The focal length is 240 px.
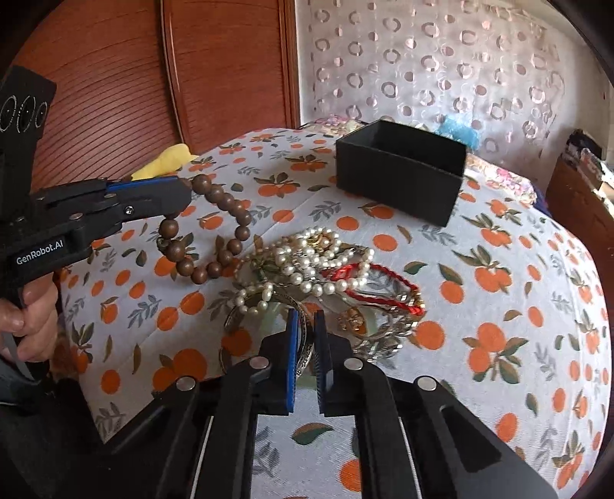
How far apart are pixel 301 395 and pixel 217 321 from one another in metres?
0.076

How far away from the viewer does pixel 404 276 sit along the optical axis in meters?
0.169

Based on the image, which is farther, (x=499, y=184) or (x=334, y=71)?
(x=334, y=71)

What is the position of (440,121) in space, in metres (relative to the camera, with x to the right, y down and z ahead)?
(1.136, -1.160, 1.501)

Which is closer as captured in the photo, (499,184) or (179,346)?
(179,346)

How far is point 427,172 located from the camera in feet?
0.581

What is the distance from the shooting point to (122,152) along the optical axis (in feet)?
1.894

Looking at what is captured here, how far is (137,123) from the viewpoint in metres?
0.578

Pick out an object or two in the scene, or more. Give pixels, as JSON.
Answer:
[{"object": "silver bangle", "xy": [303, 341]}, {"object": "bracelet", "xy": [215, 234]}, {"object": "wooden headboard", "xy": [115, 96]}]

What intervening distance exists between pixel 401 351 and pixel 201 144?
1026 mm

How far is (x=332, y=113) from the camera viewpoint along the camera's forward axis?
1960 mm

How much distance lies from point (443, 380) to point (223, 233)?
0.707 ft

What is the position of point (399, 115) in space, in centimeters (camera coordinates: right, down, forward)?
(81.2, -124.2, 165.6)

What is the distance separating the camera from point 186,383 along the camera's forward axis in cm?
6.4

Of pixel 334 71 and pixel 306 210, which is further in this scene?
pixel 334 71

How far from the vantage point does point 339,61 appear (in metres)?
1.541

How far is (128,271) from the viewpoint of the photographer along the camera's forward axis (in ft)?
0.622

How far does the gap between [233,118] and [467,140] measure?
1.725 m
